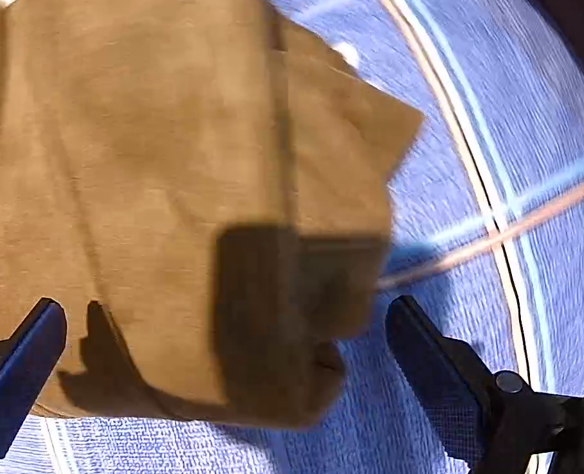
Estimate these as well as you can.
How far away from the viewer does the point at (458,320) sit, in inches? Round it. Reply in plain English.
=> Maybe 7 in.
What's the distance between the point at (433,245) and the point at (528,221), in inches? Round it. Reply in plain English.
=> Just about 2 in.
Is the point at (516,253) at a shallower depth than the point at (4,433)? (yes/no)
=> no
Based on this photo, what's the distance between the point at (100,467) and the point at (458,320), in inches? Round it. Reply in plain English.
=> Just about 8 in.
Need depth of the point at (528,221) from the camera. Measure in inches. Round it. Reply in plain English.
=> The point at (528,221) sits about 7 in away.
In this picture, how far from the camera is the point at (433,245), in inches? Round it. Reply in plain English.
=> Roughly 7 in from the viewpoint.
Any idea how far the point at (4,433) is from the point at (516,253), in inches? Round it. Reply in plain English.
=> The distance is about 9 in.
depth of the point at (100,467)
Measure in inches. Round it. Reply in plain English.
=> 7 in, roughly.
